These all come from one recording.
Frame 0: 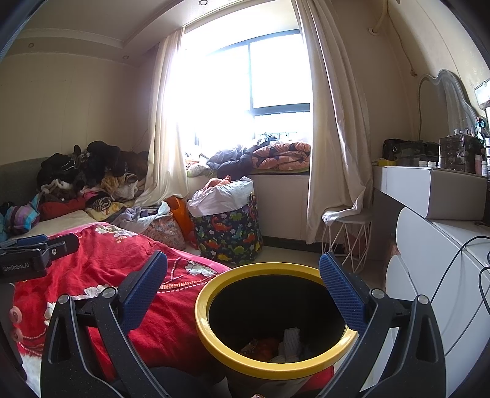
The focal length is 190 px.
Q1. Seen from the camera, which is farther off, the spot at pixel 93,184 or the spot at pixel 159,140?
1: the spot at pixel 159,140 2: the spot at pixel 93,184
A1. 1

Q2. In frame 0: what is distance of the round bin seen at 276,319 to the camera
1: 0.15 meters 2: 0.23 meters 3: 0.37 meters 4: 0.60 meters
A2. 3

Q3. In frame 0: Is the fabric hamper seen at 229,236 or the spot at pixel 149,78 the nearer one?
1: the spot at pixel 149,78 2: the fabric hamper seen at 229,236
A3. 2

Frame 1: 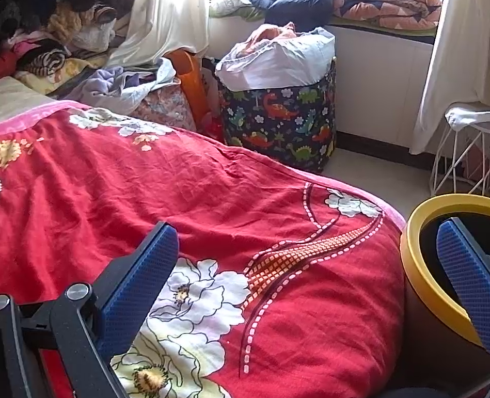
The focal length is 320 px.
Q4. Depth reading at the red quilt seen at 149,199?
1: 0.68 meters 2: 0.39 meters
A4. 2

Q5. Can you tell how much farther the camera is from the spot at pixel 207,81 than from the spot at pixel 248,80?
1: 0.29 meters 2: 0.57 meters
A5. 2

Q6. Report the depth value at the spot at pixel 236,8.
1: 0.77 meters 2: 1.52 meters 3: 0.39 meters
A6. 2

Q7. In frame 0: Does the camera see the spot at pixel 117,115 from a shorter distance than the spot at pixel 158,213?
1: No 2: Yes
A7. 1

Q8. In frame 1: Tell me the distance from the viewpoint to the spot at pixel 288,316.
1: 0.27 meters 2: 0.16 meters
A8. 1

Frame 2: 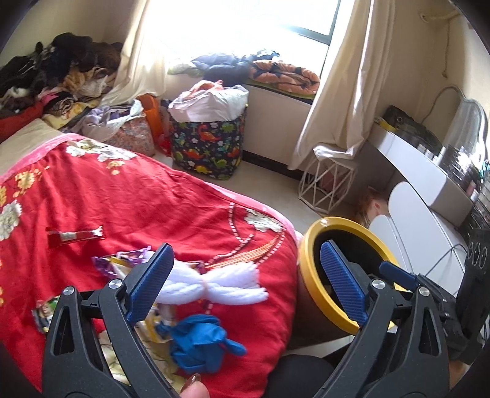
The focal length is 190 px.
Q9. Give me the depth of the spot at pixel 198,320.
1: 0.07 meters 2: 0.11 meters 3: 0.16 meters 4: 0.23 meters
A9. 3

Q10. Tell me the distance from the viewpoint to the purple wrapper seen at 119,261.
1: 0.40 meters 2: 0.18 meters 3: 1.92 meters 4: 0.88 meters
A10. 2

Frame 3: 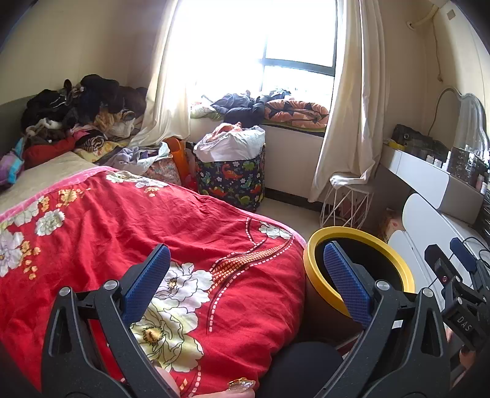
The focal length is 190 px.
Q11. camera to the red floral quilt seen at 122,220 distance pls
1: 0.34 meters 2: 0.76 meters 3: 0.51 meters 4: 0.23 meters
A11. 1

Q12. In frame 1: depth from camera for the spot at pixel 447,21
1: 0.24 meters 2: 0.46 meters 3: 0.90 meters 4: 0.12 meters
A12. 3

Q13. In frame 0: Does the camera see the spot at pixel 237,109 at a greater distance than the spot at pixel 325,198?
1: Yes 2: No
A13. 1

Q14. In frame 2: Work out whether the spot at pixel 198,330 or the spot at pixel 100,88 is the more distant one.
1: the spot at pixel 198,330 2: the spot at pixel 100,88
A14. 2

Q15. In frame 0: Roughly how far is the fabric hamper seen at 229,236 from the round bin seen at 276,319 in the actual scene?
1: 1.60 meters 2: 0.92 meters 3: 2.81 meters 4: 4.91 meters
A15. 2

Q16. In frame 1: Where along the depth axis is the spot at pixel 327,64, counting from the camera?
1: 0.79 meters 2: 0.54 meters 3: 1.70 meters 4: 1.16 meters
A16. 4

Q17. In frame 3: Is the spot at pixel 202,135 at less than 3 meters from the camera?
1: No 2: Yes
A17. 2

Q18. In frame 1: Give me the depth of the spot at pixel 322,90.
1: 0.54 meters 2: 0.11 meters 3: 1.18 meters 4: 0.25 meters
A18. 3

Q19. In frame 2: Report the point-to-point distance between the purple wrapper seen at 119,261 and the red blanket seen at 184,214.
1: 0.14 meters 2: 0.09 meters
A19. 1

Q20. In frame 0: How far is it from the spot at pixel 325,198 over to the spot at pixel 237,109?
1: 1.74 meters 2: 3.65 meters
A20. 1

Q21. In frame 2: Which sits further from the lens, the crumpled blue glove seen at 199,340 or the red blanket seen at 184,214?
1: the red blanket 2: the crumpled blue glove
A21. 1

